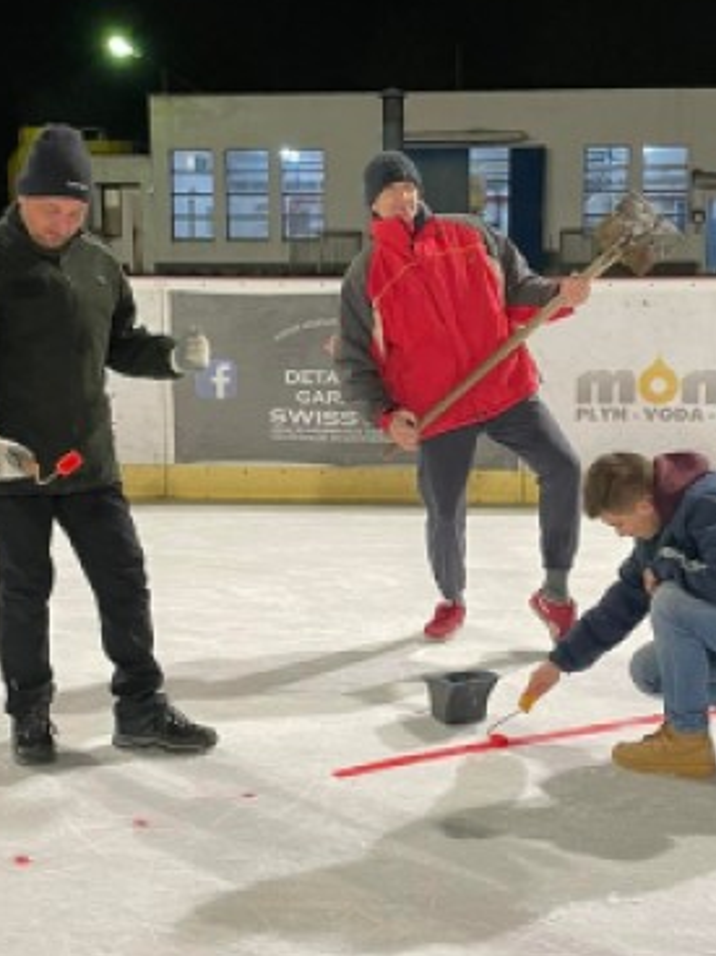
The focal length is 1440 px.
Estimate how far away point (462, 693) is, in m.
3.949
